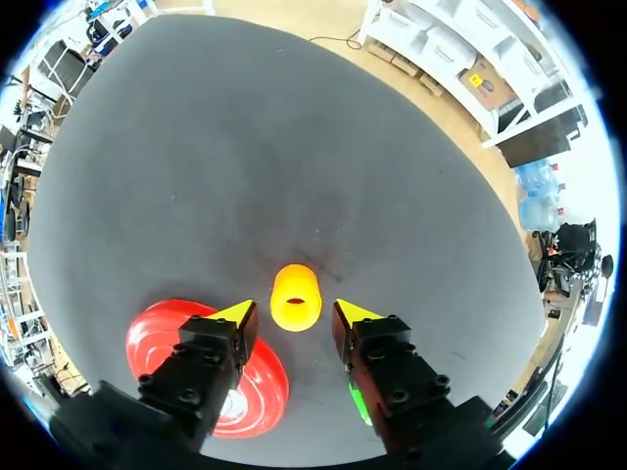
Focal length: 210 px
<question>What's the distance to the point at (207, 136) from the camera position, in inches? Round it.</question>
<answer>6</answer>
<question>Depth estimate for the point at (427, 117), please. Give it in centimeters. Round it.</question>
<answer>16</answer>
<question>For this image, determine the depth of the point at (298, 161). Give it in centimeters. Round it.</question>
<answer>16</answer>
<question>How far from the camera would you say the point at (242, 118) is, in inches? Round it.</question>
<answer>6</answer>
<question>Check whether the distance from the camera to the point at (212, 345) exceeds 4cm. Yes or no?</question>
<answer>yes</answer>
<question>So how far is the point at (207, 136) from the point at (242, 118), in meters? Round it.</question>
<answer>0.03</answer>
